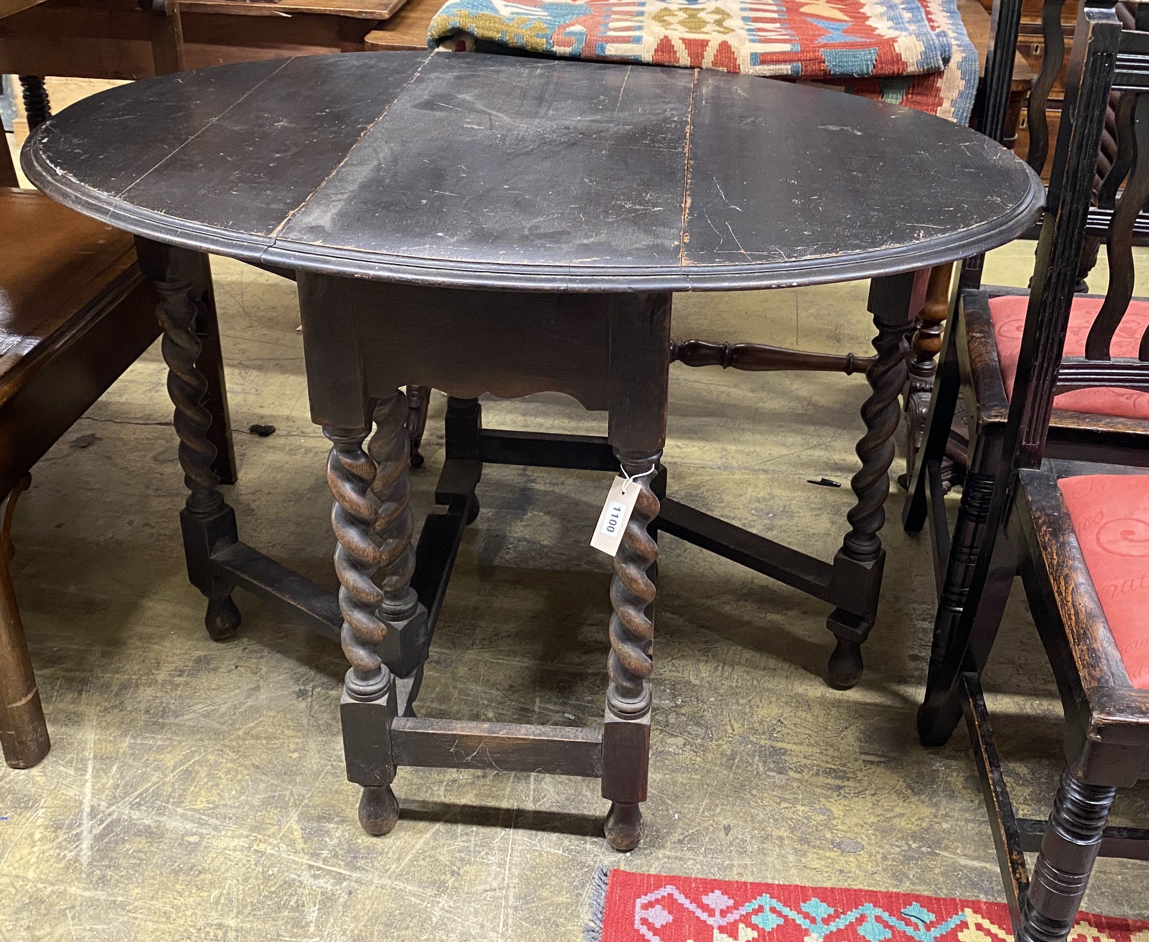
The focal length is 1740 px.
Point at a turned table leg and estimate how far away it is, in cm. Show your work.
Location: (371, 602)
Opposite edges: (371, 833), (385, 399)
Span in the image = √((385 − 371)² + (833 − 399)²) = 434 px
Real span ≈ 51.7 cm
Distance from the camera = focal length × real span ÷ span in the image = 1740 × 51.7 ÷ 434 = 207.3 cm
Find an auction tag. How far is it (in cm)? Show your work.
Location: (615, 515)
Opposite edges: (602, 550), (631, 479)
Span in the image = √((631 − 602)² + (550 − 479)²) = 77 px
Real span ≈ 8.4 cm
Distance from the camera = focal length × real span ÷ span in the image = 1740 × 8.4 ÷ 77 = 189.8 cm
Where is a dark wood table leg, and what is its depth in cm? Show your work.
Location: (634, 556)
Opposite edges: (625, 846), (643, 299)
Span in the image = √((643 − 625)² + (846 − 299)²) = 547 px
Real span ≈ 61.2 cm
Distance from the camera = focal length × real span ÷ span in the image = 1740 × 61.2 ÷ 547 = 194.7 cm
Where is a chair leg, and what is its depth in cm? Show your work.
Location: (959, 601)
Opposite edges: (936, 743), (985, 440)
Span in the image = √((985 − 936)² + (743 − 440)²) = 307 px
Real span ≈ 39.6 cm
Distance from the camera = focal length × real span ÷ span in the image = 1740 × 39.6 ÷ 307 = 224.4 cm
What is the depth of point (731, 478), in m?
2.926
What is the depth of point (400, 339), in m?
1.835
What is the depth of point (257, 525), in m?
2.755
